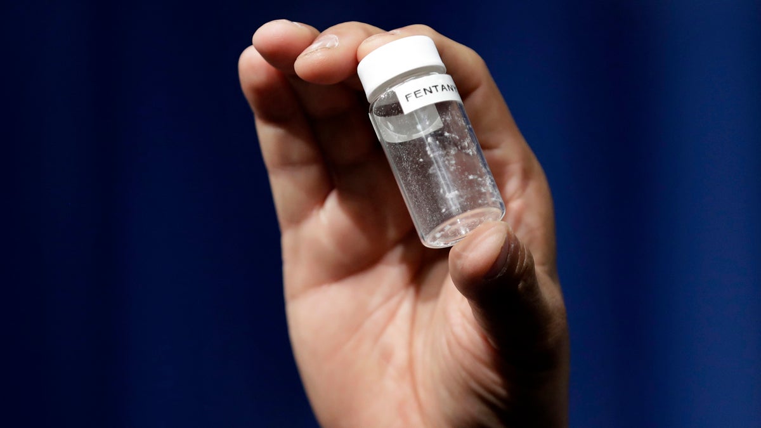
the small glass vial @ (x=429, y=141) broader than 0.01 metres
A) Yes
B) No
A
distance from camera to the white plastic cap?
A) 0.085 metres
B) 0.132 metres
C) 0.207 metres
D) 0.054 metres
C
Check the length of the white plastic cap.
0.024 metres
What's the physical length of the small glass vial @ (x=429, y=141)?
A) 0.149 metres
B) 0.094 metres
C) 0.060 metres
C
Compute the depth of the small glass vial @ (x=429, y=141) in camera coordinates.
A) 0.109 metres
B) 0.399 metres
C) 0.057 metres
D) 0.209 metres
D
